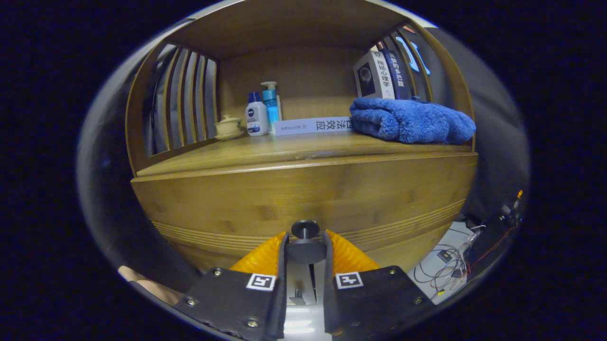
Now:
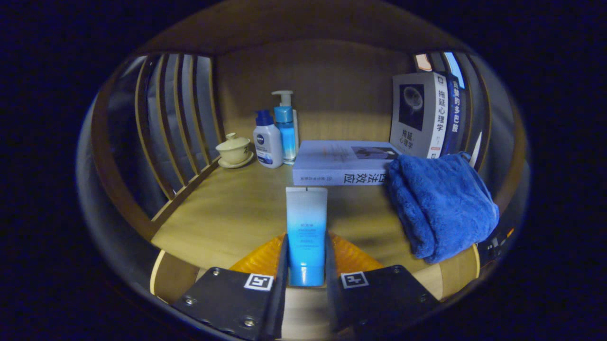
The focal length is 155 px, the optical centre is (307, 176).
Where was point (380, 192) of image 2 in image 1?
[349, 133]
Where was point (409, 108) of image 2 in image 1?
[365, 82]
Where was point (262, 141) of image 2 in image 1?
[252, 113]
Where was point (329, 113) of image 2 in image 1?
[305, 98]
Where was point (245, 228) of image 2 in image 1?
[230, 149]
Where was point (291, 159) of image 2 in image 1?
[275, 129]
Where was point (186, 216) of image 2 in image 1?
[179, 158]
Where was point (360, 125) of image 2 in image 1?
[332, 106]
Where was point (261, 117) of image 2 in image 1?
[252, 97]
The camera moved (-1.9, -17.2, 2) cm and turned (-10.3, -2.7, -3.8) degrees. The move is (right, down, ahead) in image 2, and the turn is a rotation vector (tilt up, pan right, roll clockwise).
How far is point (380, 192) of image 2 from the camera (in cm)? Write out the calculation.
In image 1: (349, 133)
Lens distortion: too large to triangulate
Depth ≈ 23.6 cm
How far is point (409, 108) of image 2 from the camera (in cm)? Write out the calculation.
In image 1: (365, 82)
Lens distortion: too large to triangulate
Depth ≈ 24.5 cm
